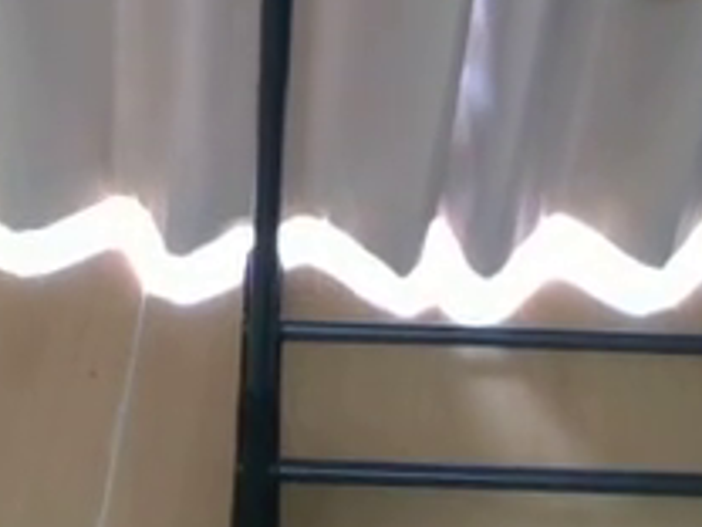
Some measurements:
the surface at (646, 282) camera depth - 1174 mm.
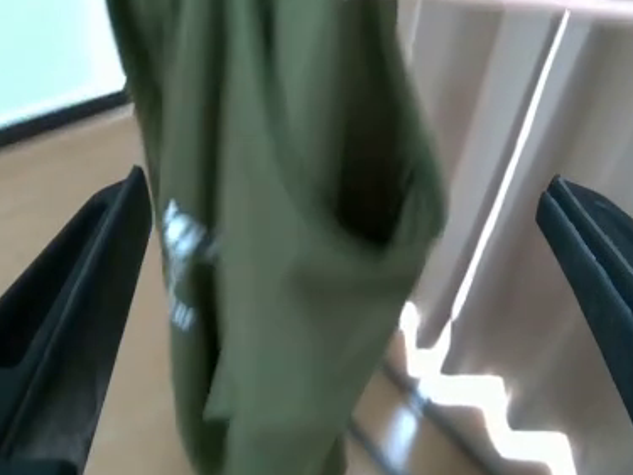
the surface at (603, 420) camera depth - 1017 mm.
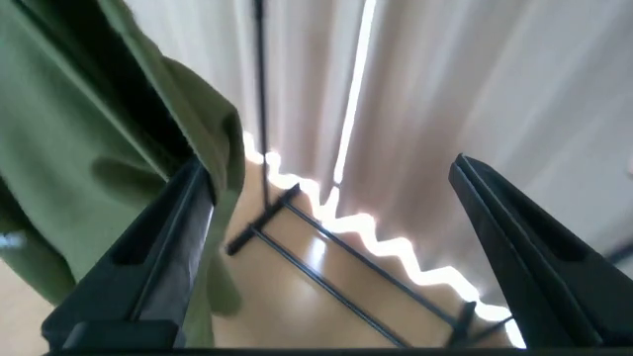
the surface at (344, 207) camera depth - 1237 mm.
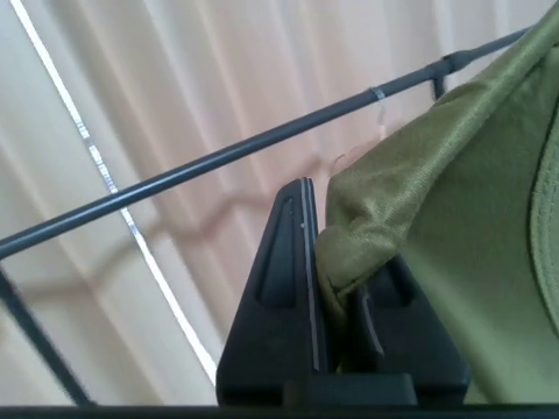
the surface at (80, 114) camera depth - 628 mm.
